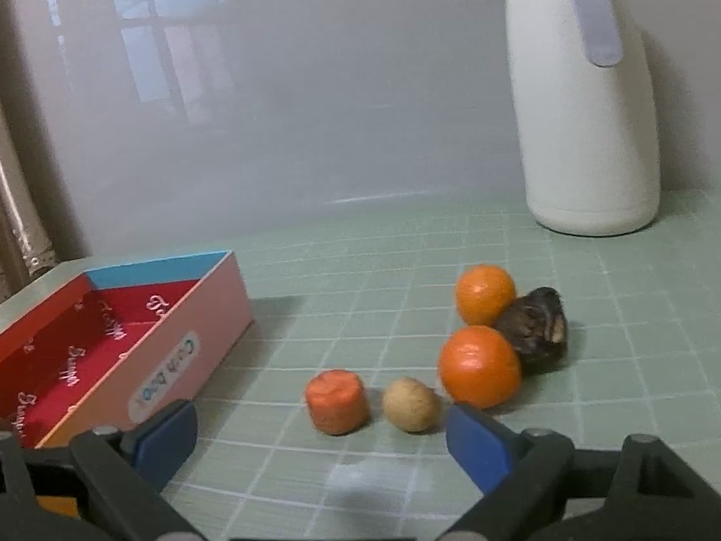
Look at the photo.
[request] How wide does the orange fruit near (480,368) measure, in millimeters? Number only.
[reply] 36
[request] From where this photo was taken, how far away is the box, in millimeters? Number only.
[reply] 342
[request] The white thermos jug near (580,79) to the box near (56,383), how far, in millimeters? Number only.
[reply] 473
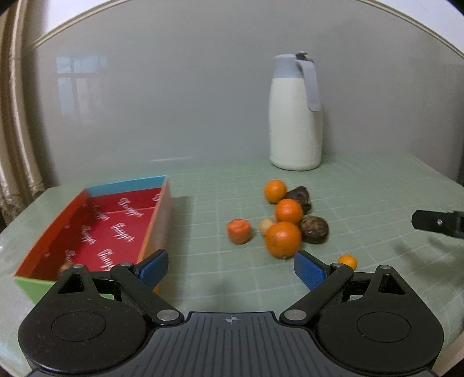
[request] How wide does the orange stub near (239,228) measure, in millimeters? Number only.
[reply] 31
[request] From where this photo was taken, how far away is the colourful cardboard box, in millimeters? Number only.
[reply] 325
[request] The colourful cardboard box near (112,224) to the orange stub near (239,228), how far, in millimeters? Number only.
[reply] 219
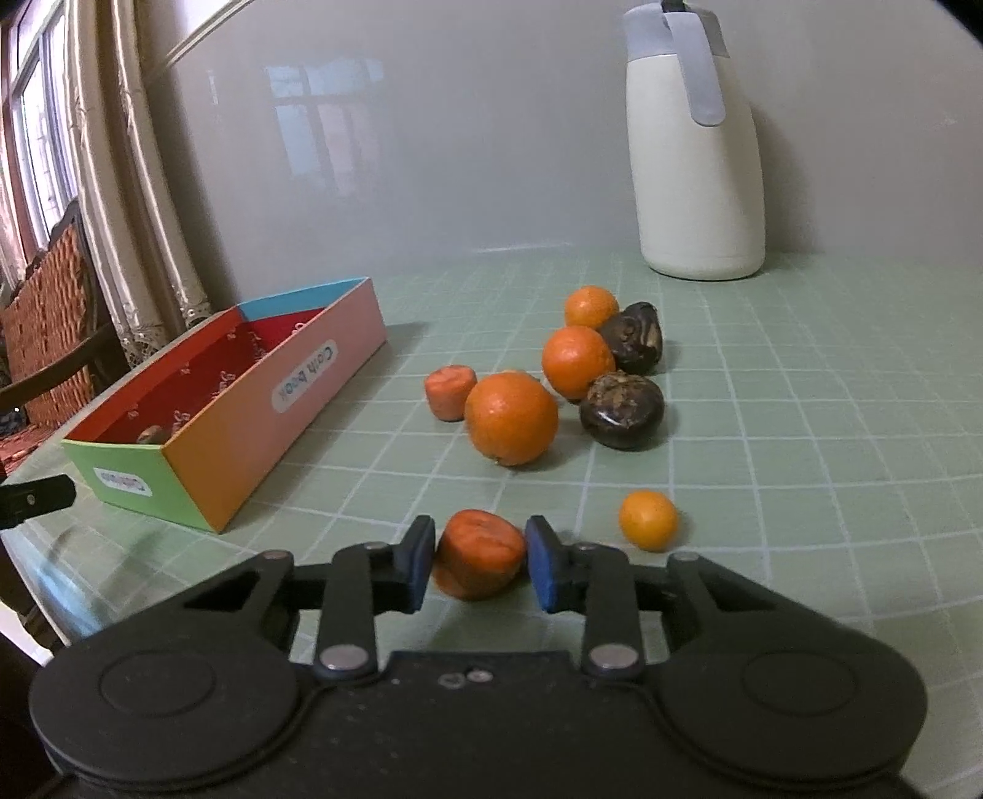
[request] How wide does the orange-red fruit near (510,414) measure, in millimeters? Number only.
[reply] 41
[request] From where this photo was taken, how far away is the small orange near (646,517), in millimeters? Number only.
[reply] 148
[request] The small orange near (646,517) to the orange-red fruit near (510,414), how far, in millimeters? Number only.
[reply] 72
